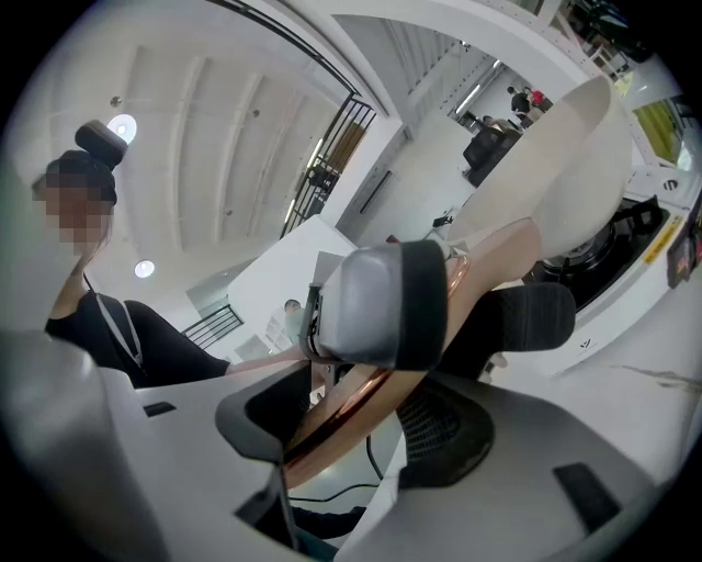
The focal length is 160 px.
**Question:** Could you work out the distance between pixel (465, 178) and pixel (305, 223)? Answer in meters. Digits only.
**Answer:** 3.533

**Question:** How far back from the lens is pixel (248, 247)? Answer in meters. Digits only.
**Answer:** 5.982

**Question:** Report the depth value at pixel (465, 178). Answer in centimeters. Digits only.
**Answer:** 284.6

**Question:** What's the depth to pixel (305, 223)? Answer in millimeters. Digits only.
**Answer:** 2003

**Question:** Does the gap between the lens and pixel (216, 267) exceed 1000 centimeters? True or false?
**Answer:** false

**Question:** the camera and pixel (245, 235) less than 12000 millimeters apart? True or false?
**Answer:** true

